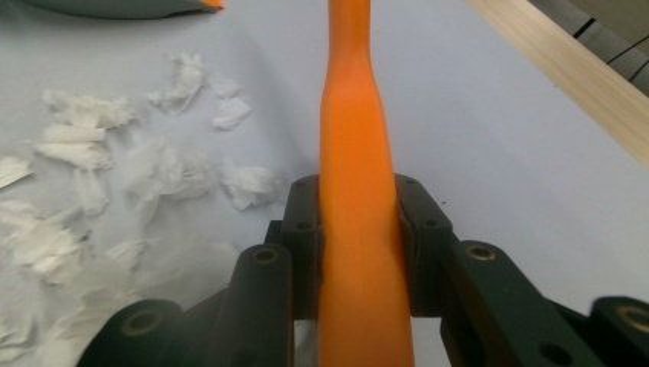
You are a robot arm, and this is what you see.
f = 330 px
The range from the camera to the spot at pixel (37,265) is 135 millimetres.
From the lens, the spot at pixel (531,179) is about 189 millimetres away.
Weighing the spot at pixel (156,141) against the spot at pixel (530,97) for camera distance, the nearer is the spot at pixel (156,141).
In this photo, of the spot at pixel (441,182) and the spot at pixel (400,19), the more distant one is the spot at pixel (400,19).
